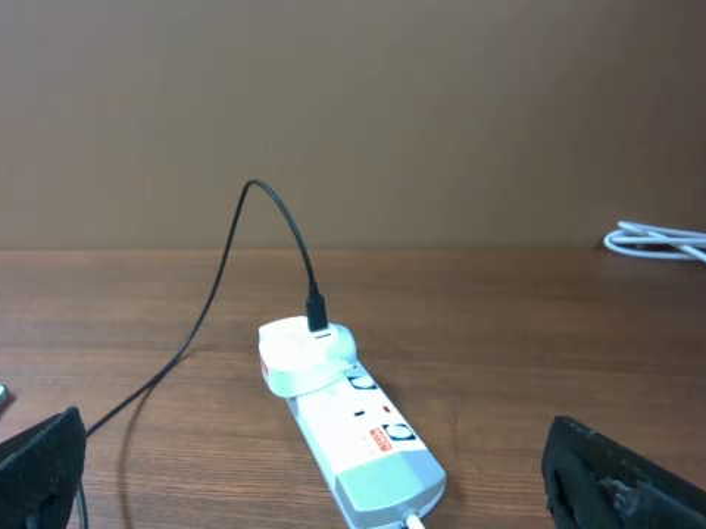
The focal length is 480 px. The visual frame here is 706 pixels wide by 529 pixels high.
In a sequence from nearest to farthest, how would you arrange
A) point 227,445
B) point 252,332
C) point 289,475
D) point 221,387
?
1. point 289,475
2. point 227,445
3. point 221,387
4. point 252,332

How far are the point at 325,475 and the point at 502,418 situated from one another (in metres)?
0.142

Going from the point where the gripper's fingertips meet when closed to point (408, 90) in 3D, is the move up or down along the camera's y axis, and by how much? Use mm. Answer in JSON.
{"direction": "up", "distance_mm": 238}

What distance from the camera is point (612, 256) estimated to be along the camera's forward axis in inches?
24.61

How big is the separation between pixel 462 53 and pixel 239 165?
0.296m

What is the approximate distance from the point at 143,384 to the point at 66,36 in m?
0.428

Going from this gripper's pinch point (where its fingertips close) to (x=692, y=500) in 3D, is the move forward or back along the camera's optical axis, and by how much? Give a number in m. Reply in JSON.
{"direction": "back", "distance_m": 0.029}

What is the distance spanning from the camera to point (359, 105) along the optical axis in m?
0.569

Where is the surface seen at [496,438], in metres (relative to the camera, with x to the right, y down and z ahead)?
(0.100, 0.123, 0.344)

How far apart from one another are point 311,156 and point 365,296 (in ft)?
0.640

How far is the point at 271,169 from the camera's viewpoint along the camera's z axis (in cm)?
60.5

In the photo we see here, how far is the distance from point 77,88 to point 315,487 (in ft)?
1.778

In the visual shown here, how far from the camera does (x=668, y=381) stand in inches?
15.94

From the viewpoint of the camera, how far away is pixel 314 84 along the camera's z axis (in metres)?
0.559

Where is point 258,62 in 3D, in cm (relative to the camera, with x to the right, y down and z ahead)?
(-11.1, -23.5, 54.6)

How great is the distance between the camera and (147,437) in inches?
13.28

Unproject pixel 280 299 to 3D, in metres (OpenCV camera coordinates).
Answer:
(-0.081, 0.038, 0.525)

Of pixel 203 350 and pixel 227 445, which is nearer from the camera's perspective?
pixel 227 445

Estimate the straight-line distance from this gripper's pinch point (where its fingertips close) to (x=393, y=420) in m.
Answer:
0.246

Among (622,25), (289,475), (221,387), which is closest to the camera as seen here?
(289,475)

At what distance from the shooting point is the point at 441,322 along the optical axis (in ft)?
1.582

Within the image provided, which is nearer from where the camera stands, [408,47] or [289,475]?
[289,475]

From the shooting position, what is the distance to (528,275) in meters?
0.574

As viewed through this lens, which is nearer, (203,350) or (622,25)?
(203,350)

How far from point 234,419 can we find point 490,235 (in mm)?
425

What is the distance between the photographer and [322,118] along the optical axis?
57.6 cm

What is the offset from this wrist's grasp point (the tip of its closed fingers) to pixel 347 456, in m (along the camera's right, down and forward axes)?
(0.004, 0.084, 0.201)
